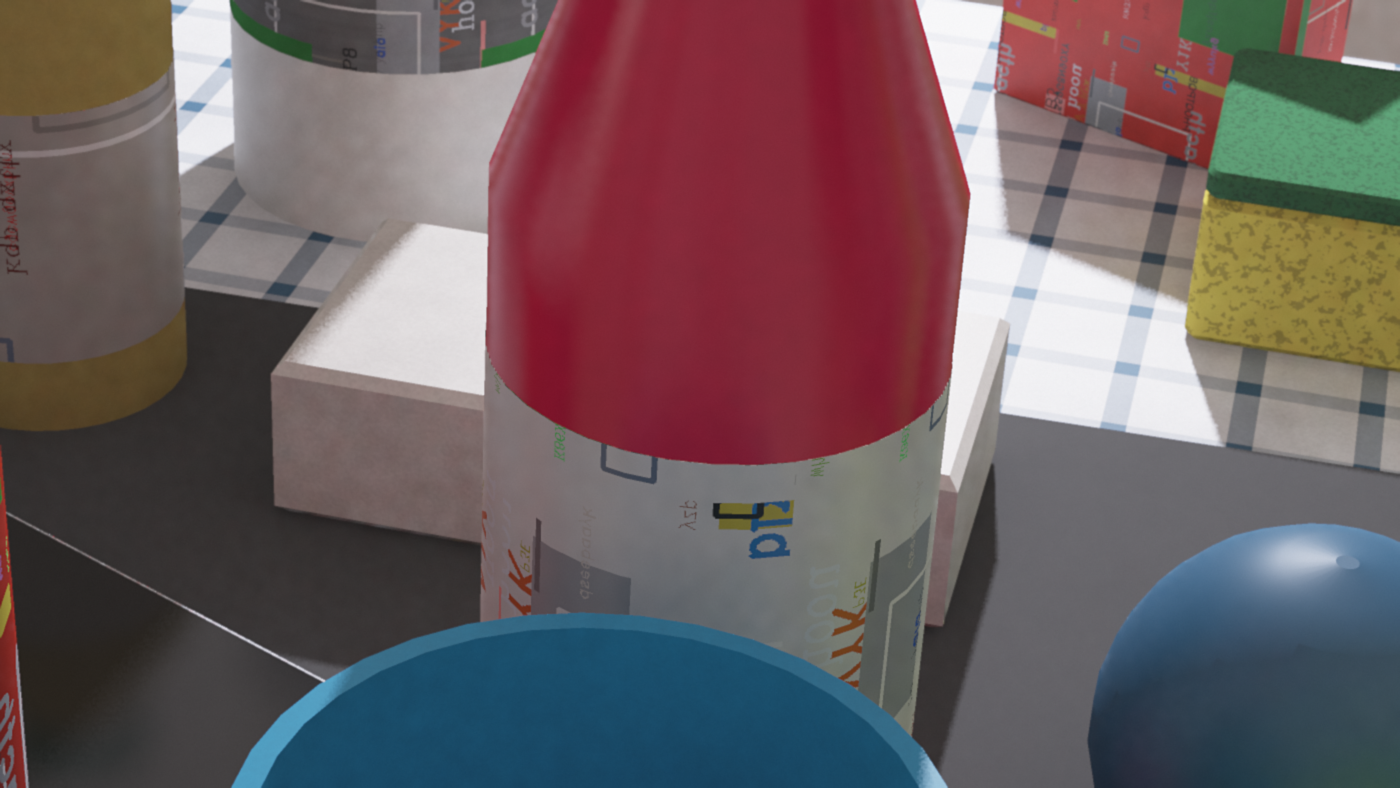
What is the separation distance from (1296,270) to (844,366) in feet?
0.903

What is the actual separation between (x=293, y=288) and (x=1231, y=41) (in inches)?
8.62

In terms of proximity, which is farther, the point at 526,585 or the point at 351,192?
the point at 351,192

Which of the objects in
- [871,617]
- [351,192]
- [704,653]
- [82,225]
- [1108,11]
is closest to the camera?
[704,653]

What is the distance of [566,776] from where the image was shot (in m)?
0.356

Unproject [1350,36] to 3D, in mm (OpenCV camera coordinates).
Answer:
(214, -118, 977)

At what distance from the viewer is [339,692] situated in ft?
1.088

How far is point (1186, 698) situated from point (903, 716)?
51mm

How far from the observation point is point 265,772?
0.319 meters

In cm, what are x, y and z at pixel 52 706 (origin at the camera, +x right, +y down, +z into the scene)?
(-10.5, 5.1, 48.1)

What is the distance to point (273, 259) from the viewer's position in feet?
2.067

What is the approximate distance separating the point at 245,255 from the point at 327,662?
0.483 feet

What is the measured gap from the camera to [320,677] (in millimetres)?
505

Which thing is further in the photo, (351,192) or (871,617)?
(351,192)

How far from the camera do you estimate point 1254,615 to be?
1.396 ft

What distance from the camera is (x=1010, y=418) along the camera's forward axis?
0.589m

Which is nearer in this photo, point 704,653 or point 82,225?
point 704,653

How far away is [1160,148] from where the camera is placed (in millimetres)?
695

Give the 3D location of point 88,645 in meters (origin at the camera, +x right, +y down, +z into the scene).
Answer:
(-0.102, 0.042, 0.496)

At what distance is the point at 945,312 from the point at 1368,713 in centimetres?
9.9

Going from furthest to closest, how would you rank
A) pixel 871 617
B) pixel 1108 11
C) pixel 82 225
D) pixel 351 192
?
pixel 1108 11, pixel 351 192, pixel 82 225, pixel 871 617

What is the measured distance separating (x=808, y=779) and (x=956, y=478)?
173 mm

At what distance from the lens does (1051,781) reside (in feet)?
1.611
